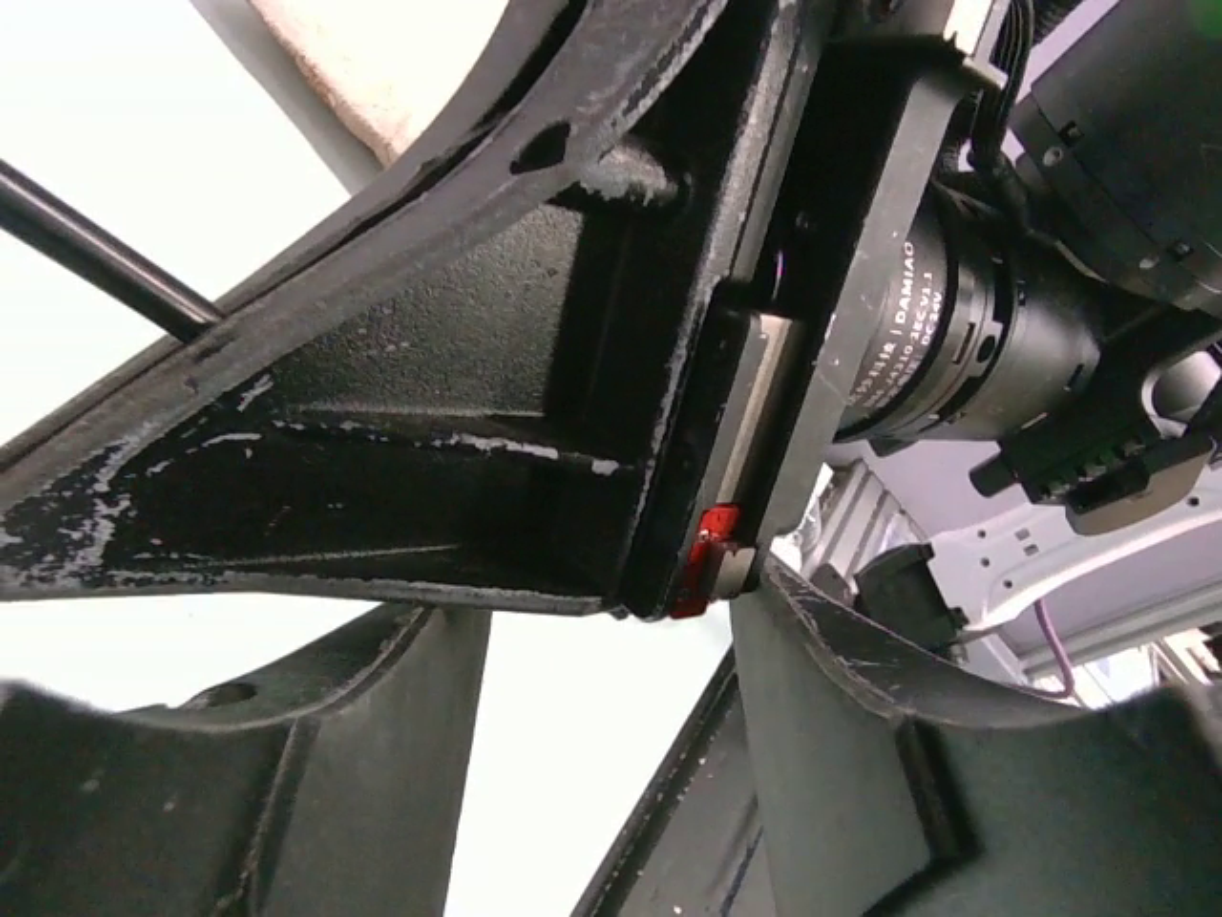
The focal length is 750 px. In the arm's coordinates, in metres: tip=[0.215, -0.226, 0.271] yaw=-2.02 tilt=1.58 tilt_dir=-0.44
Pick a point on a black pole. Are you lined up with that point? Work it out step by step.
Black pole: pixel (96, 249)
Where the gripper would land if lowered vertically: (608, 553)
Gap right in the picture ≈ -0.091 m
Gap up in the picture ≈ -0.012 m (measured in the arm's xy plane; from this camera angle, the point appears above the landing spot)
Picture right, in the arm's axes = (cos(yaw), sin(yaw)) = (cos(-2.02), sin(-2.02)) = (-0.434, -0.901)
Picture up, in the arm's axes = (-sin(yaw), cos(yaw)) = (0.901, -0.434)
Move = gap right * picture right + gap up * picture up = -0.091 * (-0.434, -0.901) + (-0.012) * (0.901, -0.434) = (0.029, 0.087) m
Target = tip + move = (0.215, -0.226) + (0.029, 0.087) = (0.244, -0.139) m
Distance to move = sqrt(0.029^2 + 0.087^2) = 0.092 m
Lined up (within 0.02 m)? 0.092 >= 0.02, so no
